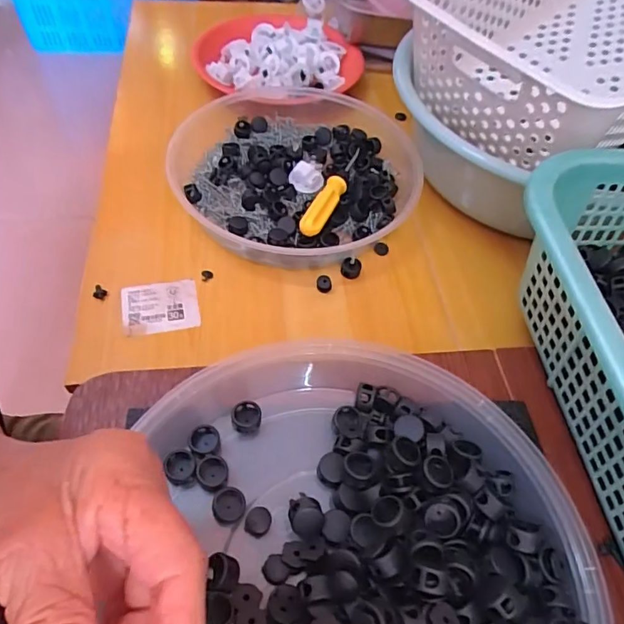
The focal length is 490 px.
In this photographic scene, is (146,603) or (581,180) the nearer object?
(146,603)

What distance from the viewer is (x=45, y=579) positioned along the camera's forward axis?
0.14 metres

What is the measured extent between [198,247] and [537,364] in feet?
0.95

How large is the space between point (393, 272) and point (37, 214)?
1735 millimetres

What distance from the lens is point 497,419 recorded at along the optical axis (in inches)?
10.59

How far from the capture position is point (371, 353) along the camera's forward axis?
0.28 m

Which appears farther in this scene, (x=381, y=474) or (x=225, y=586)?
(x=381, y=474)

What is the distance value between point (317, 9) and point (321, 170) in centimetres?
34.3

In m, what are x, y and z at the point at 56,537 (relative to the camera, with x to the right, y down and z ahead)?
(-0.079, 0.070, 0.148)

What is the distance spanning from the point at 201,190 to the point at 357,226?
148 mm

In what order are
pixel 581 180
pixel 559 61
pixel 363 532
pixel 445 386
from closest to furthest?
pixel 363 532 < pixel 445 386 < pixel 581 180 < pixel 559 61

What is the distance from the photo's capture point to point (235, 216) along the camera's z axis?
1.442 ft

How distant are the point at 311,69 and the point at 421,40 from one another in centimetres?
19.5

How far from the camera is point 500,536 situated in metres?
0.24

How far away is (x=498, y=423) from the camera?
26.9cm

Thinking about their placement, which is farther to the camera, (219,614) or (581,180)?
(581,180)

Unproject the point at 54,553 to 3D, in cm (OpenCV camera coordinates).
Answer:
(-7.9, 7.5, 14.8)

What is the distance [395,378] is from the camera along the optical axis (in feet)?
0.96

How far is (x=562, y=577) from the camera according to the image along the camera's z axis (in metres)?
0.23

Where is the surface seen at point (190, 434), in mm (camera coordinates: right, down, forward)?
(-69, 70, 274)

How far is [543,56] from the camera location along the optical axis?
0.52 metres

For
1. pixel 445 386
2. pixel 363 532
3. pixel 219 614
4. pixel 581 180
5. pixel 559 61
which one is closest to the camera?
pixel 219 614

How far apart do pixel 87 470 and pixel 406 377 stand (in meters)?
0.19
